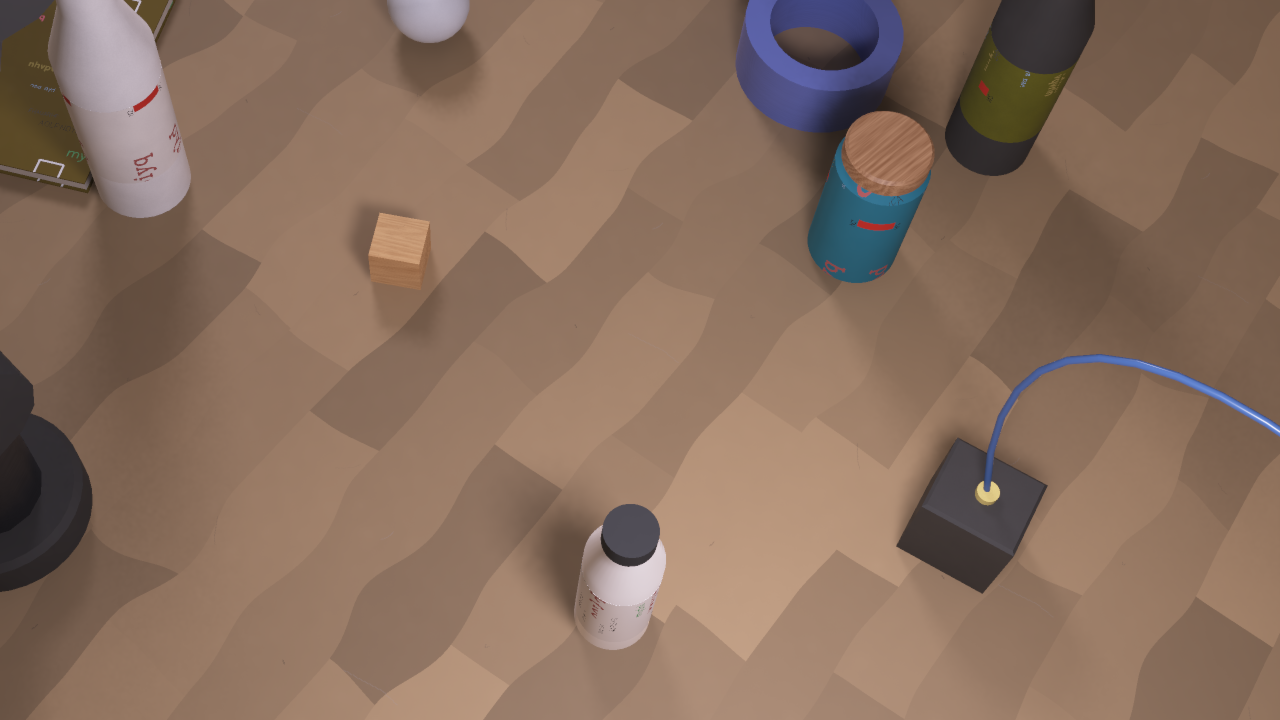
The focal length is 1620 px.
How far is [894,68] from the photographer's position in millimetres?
1121

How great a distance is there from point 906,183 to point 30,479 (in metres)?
0.532

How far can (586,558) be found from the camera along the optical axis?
86.7 cm

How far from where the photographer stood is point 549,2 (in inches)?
45.67

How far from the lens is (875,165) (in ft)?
3.193

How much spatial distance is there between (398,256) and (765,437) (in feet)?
0.843

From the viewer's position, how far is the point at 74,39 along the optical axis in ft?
2.969

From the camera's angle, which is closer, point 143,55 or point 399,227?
point 143,55

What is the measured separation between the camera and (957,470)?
94.2 cm

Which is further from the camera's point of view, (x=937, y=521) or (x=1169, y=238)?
(x=1169, y=238)

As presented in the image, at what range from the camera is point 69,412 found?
98.1 cm

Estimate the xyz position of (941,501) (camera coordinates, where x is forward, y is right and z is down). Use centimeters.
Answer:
(93.2, 17.4, 8.1)

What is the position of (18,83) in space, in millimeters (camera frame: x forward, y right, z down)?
(1073, -412, -183)

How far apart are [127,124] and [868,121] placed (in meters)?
0.445

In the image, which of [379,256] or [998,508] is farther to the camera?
[379,256]

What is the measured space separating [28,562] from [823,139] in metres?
0.584

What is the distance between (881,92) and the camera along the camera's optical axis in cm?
112.2

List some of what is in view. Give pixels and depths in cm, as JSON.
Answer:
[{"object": "cube", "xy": [399, 251], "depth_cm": 101.7}]
